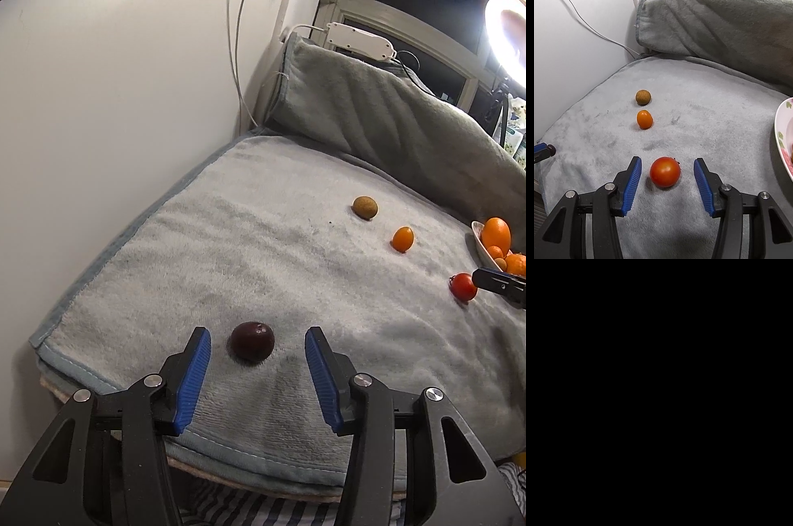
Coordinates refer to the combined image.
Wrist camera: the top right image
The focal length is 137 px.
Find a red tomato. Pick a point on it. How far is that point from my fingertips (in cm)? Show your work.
Where the fingertips would meet: pixel (667, 163), depth ≈ 12.9 cm
Red tomato: pixel (665, 172), depth ≈ 12.4 cm
Forward = object depth − fingertip depth = 12.4 − 12.9 = -0.5 cm
Right of the fingertips ≈ -0.2 cm
Down from the fingertips ≈ 0.7 cm
Straight-line distance = √(forward² + right² + down²) = √((-0.5)² + (-0.2)² + 0.7²) = 0.9 cm
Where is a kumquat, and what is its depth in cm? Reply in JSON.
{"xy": [645, 119], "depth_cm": 19.5}
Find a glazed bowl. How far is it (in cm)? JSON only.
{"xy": [782, 141], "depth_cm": 11.6}
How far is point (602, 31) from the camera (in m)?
0.29
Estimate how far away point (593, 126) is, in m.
0.23
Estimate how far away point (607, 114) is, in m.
0.24
